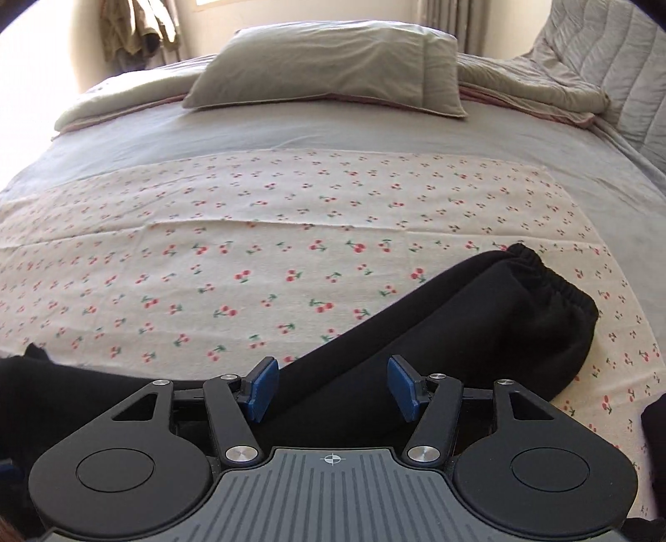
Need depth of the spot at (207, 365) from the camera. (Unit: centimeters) 20.6cm
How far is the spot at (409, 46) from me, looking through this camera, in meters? 0.520m
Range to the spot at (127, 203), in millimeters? 352mm
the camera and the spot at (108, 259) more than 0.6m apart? no
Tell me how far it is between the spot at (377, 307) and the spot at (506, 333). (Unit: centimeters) 10.1cm
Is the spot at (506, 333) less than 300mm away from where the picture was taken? yes
